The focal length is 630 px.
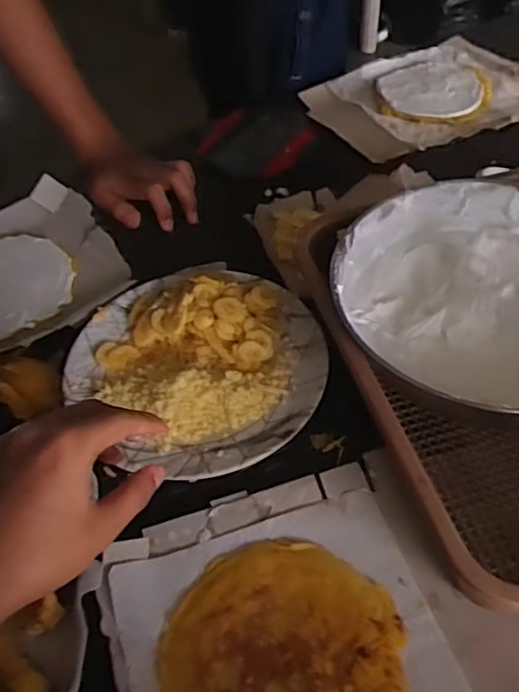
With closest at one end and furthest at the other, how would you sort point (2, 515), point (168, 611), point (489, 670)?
point (2, 515), point (489, 670), point (168, 611)

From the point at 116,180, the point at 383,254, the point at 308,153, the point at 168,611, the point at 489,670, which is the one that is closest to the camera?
the point at 489,670

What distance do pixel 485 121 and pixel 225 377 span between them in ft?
1.58

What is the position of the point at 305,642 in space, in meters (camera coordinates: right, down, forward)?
(0.029, 0.188, 0.391)

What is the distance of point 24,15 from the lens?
1.983 feet

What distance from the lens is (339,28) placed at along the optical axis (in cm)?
86.3

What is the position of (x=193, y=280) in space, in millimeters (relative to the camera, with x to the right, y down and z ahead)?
(-58, -57, 554)

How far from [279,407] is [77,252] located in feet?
0.98

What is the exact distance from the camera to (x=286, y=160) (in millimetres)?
737

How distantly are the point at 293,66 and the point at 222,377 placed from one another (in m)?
0.50

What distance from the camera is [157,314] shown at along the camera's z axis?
1.798 ft

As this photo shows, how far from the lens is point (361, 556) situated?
17.19 inches

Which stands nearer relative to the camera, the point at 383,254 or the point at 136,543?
the point at 136,543

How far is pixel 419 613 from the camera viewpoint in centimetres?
40.4

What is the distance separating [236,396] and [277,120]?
0.41 m

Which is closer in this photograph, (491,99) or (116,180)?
(116,180)

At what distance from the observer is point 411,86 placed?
801 mm

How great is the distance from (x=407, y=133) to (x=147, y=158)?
0.30m

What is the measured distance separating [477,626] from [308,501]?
0.14 m

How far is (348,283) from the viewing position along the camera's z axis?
1.664 feet

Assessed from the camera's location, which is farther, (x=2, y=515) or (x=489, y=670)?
(x=489, y=670)

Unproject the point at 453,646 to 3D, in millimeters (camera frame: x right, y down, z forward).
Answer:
(122, 189, 387)

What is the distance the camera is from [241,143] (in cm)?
73.8
